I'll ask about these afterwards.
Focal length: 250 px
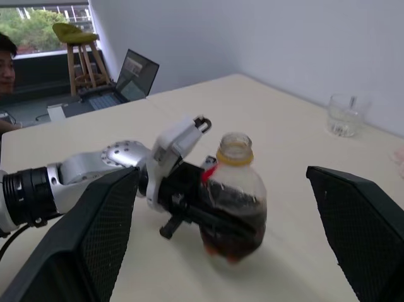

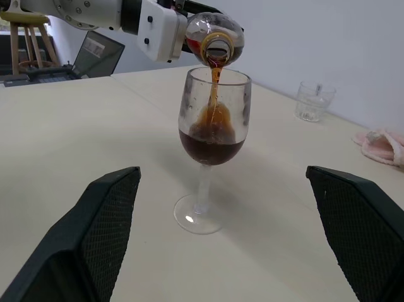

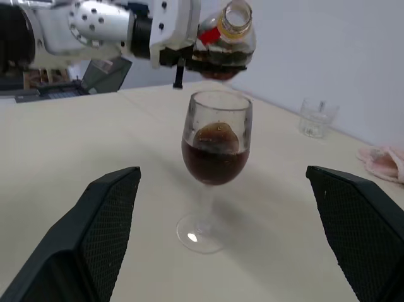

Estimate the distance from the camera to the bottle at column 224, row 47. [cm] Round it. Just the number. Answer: 26
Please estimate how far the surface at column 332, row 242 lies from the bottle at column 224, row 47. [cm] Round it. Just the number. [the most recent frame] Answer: 23
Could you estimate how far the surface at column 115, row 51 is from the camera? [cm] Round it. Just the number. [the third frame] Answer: 30
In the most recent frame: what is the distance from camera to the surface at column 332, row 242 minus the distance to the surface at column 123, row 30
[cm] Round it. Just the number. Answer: -19
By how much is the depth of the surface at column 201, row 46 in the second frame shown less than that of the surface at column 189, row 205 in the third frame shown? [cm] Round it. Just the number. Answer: 12
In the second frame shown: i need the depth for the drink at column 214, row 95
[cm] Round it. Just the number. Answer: 22
